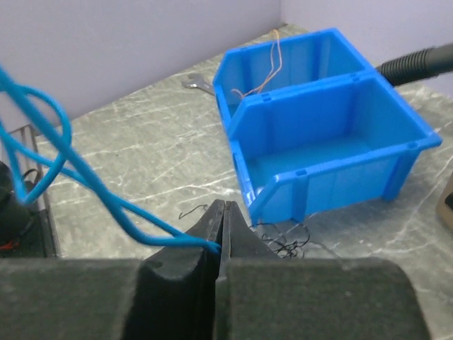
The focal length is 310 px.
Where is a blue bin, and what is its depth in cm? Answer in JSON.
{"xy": [329, 137], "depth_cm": 51.8}
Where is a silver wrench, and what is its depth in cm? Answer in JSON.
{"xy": [196, 83], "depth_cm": 70.7}
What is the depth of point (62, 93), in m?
0.682
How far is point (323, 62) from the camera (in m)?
0.579
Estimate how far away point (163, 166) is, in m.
0.548
